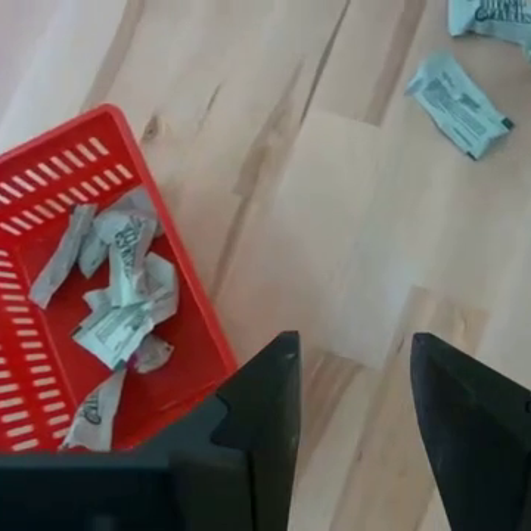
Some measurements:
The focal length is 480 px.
the green-and-white packet seen at 443,89 grasp width: 1.2 inches
